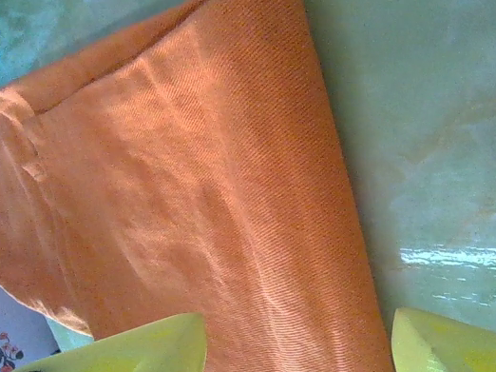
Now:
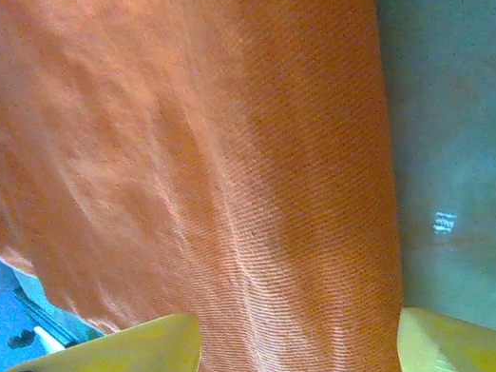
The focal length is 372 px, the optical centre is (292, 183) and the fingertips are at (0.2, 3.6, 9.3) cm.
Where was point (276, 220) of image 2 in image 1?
[288, 260]
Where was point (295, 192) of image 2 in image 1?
[298, 241]
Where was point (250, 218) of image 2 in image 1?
[271, 261]
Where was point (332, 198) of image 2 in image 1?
[321, 243]
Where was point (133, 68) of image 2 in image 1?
[182, 163]
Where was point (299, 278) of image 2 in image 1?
[306, 298]
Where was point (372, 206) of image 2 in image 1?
[347, 245]
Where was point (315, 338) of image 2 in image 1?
[322, 341]
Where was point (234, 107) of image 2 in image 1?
[257, 192]
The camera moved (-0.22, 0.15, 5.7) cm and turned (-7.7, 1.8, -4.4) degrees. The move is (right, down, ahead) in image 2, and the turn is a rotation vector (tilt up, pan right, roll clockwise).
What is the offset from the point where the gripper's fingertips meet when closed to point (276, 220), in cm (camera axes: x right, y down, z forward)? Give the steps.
Same point in image 1: (288, 260)
Lens distortion: too large to triangulate
Depth ≈ 9.9 cm
Right of the camera = (x - centre x) · depth / focal length = (276 - 292) · 9.9 / 372 = -0.4 cm
Down from the camera = (y - centre y) · depth / focal length = (220 - 183) · 9.9 / 372 = 1.0 cm
Offset = (right, down, depth) - fingertips = (-0.4, 1.0, 9.9) - (0.2, 3.6, 9.3) = (-0.6, -2.6, 0.6) cm
Between the fingers? no
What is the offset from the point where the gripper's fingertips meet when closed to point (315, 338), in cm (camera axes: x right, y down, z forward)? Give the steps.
Same point in image 1: (322, 341)
Lens distortion: small
Without the rotation = (322, 341) rotated by (7.7, -1.8, 4.4) degrees = (299, 286)
Disparity in y = 286 - 338 = -52 px
Pixels from centre = 286 - 183 = 103 px
Depth = (focal length · move down - pixels from centre · move ahead) / disparity = (372 · 0.15 - 103 · 5.7) / (-52) = (55.8 - 587.1) / (-52) = -531.3 / (-52) = 10.2 cm
Right of the camera = (x - centre x) · depth / focal length = (315 - 292) · 10.2 / 372 = 0.6 cm
Down from the camera = (y - centre y) · depth / focal length = (338 - 183) · 10.2 / 372 = 4.2 cm
Offset = (right, down, depth) - fingertips = (0.6, 4.2, 10.2) - (0.2, 3.6, 9.3) = (0.4, 0.6, 0.9) cm
Between the fingers? maybe
